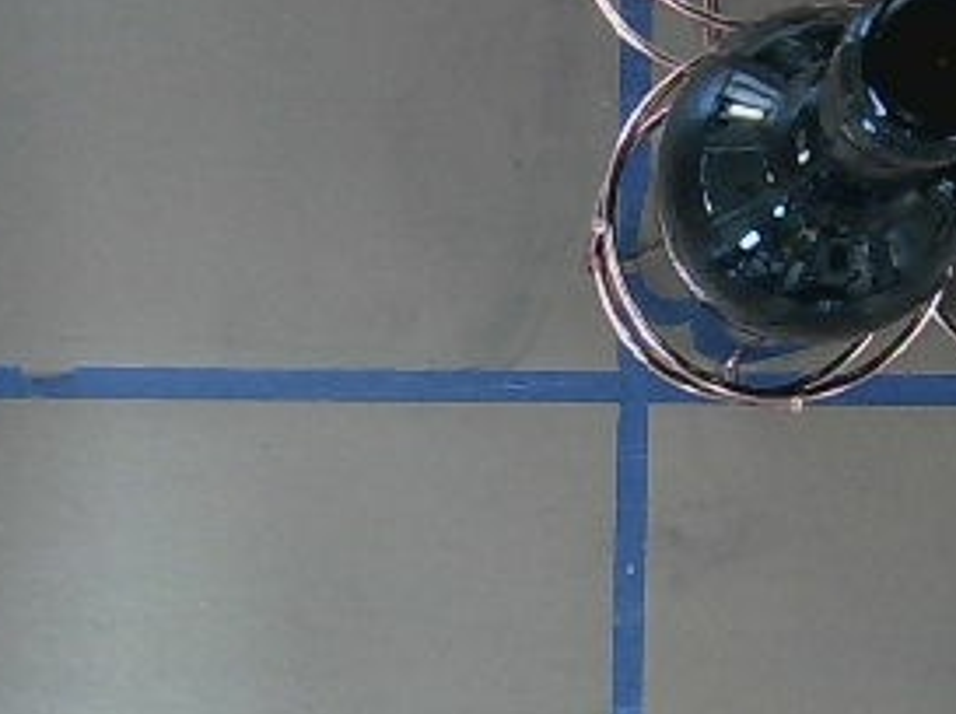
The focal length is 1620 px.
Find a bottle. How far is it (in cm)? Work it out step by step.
Location: (824, 208)
Opposite edges: (805, 12), (895, 318)
Size in the image = √((895 - 805)² + (318 - 12)²) = 319 px
Actual size ≈ 6.7 cm
Depth = focal length · actual size / size in the image = 1620 · 6.7 / 319 = 34.0 cm
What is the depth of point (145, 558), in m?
0.511
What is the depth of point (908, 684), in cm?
52.1
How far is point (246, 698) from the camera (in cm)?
51.7
